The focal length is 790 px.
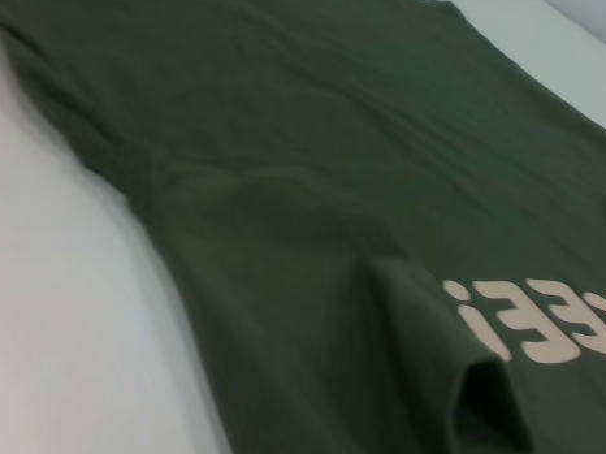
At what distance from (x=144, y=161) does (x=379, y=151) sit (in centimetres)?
16.5

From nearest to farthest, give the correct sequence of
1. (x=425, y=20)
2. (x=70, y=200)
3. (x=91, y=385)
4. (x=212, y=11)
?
(x=91, y=385) → (x=70, y=200) → (x=212, y=11) → (x=425, y=20)

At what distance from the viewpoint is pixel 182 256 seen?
1.025 feet

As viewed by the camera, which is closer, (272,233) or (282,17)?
(272,233)

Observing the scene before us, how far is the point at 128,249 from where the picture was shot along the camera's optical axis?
314 mm

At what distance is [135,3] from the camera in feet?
1.687

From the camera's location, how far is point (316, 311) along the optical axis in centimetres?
31.4

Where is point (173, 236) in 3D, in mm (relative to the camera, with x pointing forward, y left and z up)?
(322, 52, -4)

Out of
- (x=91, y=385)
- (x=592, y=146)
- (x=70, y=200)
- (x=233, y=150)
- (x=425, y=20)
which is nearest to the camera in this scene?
(x=91, y=385)

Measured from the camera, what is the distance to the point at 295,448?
0.833 feet

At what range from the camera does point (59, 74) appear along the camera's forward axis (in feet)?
1.276

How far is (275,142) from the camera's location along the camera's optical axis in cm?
42.7

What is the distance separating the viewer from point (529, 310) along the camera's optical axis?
38.6 centimetres

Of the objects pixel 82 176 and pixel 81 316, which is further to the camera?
pixel 82 176

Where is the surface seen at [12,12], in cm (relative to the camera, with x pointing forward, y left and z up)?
(43.2, 15.5, 11.5)

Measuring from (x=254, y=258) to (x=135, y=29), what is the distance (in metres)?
0.217

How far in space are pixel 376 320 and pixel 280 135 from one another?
6.14 inches

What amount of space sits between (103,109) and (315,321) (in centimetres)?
15.5

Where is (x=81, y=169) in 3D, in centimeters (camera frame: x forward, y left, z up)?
(34.5, 9.5, 2.5)

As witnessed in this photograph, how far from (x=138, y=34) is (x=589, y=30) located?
835 mm

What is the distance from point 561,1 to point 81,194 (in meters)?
1.004

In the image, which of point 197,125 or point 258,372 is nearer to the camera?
point 258,372

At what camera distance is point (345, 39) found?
24.61 inches
